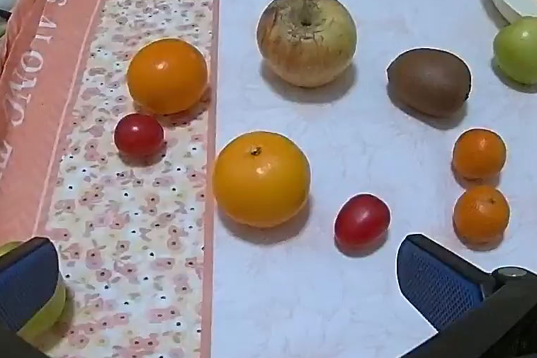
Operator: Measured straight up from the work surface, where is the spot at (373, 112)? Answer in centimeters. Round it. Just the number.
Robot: 0
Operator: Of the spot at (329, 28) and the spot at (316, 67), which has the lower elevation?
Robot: spot at (316, 67)
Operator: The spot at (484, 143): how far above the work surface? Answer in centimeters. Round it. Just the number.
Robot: 3
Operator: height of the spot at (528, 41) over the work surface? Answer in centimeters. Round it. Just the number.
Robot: 4
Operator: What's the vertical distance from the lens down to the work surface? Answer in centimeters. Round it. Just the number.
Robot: 28
